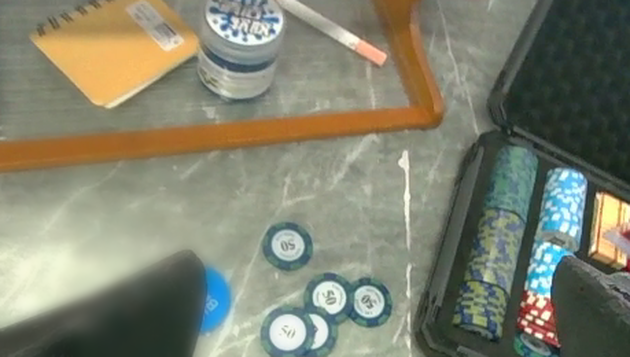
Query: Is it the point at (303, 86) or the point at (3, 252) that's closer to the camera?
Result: point at (3, 252)
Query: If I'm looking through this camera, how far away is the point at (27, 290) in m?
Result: 0.429
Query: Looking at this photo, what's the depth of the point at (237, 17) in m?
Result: 0.465
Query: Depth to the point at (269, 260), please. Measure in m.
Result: 0.474
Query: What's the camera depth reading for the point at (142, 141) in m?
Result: 0.476
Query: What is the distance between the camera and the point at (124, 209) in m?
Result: 0.469
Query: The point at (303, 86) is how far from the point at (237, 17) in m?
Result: 0.110
